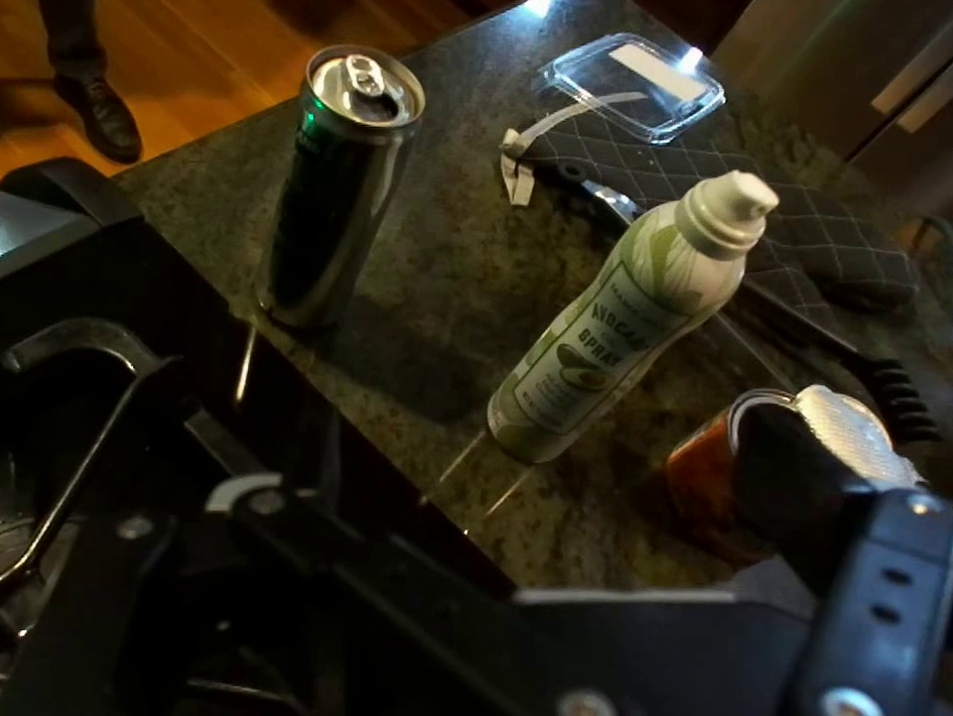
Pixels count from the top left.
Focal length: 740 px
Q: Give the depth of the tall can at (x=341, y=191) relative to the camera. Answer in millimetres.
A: Depth: 344 millimetres.
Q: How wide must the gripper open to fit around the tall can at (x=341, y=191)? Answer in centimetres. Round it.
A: I'd say 5 centimetres.
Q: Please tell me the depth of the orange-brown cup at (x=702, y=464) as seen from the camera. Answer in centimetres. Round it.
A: Around 44 centimetres.
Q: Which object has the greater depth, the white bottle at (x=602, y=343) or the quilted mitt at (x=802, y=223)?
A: That's the quilted mitt.
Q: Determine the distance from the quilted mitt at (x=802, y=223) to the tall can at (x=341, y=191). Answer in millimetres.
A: Roughly 464 millimetres.
